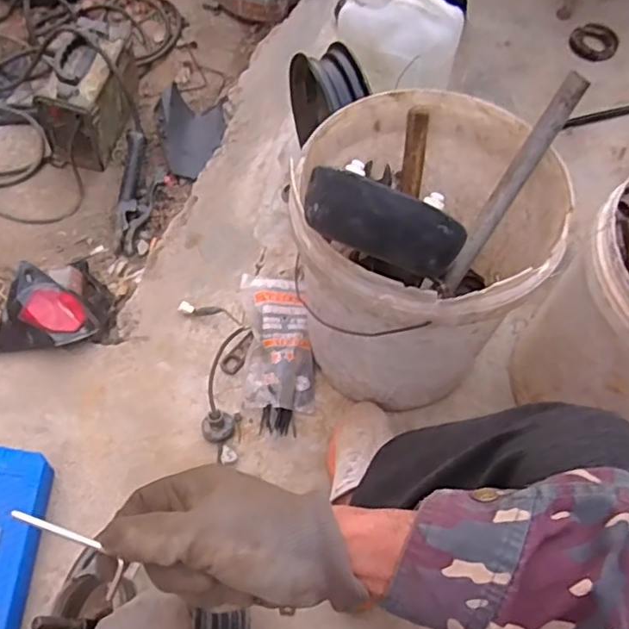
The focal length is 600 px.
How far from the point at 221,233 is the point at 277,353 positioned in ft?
1.108

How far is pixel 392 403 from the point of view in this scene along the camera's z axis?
90.1cm

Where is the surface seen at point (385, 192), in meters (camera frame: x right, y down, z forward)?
(0.061, -0.106, 0.541)

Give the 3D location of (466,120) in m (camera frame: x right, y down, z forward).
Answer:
(0.190, -0.243, 0.793)

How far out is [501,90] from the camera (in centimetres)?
121.8

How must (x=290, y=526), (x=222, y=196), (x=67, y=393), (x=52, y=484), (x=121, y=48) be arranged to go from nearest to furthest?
(x=290, y=526) → (x=52, y=484) → (x=67, y=393) → (x=222, y=196) → (x=121, y=48)

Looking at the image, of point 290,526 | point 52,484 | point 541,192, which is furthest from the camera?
point 52,484

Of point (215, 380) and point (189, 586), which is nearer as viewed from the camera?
point (189, 586)

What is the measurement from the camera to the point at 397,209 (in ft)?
1.781

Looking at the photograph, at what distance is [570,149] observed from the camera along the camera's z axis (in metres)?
1.270

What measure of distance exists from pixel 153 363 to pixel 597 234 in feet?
2.210

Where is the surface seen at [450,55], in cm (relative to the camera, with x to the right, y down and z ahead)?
(21.8, -41.8, 102.3)

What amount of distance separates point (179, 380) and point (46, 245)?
0.549m

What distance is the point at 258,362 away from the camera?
0.932 m

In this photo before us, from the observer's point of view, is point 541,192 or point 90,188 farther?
point 90,188

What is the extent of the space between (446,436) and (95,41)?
1.149 meters

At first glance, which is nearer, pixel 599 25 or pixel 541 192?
pixel 541 192

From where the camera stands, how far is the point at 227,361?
3.188 ft

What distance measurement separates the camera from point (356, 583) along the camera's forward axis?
31.8cm

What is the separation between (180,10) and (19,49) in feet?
1.435

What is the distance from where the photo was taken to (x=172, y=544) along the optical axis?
30.2 centimetres

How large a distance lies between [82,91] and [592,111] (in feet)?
3.477

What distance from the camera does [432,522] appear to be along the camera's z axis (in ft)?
1.072
